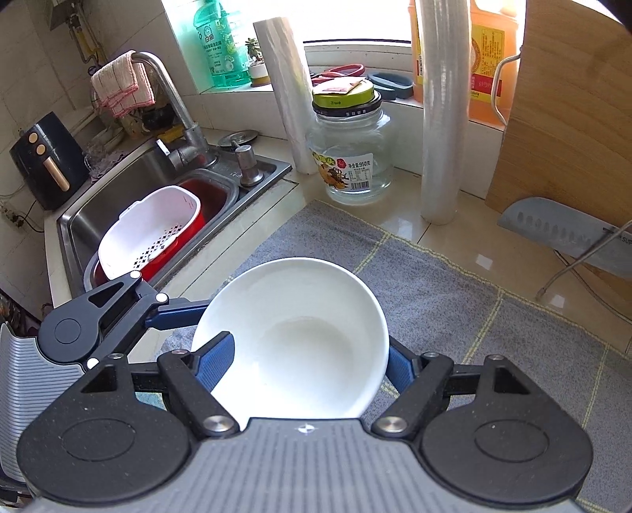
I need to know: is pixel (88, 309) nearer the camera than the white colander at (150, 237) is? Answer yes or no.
Yes

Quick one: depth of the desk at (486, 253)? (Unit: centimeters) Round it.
29 centimeters

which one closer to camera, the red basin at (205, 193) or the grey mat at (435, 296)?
The grey mat

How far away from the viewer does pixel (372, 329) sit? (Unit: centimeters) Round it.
13 centimeters

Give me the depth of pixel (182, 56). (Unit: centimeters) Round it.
51 centimeters

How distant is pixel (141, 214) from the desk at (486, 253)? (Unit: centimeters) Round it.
58 centimeters

